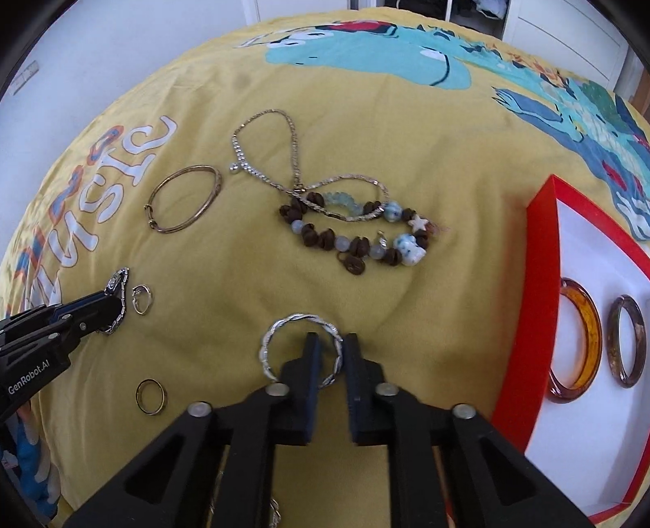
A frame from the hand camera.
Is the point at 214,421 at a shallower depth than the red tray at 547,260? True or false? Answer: True
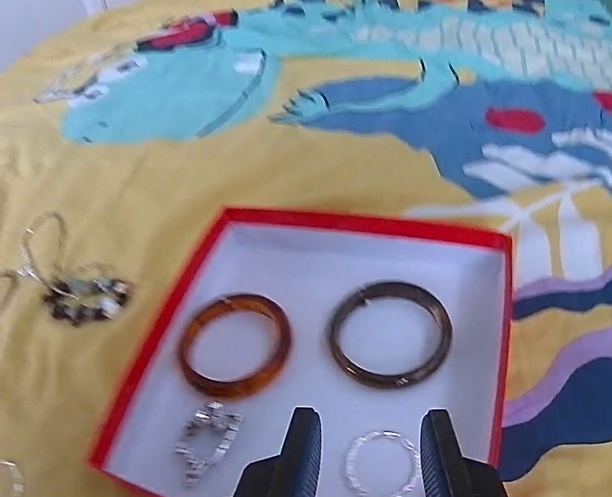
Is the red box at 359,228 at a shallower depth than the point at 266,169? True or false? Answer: True
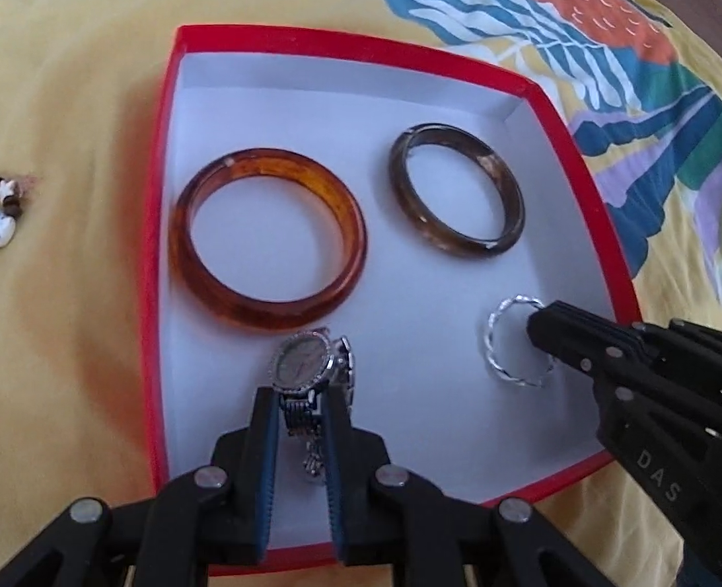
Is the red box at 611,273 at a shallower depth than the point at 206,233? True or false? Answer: False
